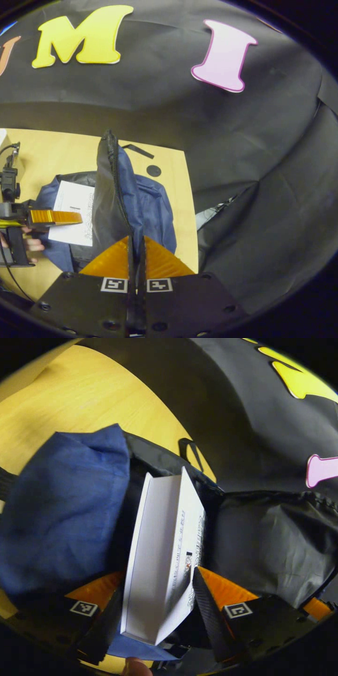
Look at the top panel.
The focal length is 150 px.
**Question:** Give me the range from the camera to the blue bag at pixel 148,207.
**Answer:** Around 41.0 cm.

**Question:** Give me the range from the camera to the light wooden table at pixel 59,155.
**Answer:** Around 47.9 cm.

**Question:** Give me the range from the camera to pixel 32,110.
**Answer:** Around 42.2 cm.

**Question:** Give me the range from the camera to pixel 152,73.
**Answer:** Around 38.1 cm.

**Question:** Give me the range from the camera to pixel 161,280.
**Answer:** Around 6.4 cm.

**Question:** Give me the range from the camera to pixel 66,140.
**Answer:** Around 53.8 cm.

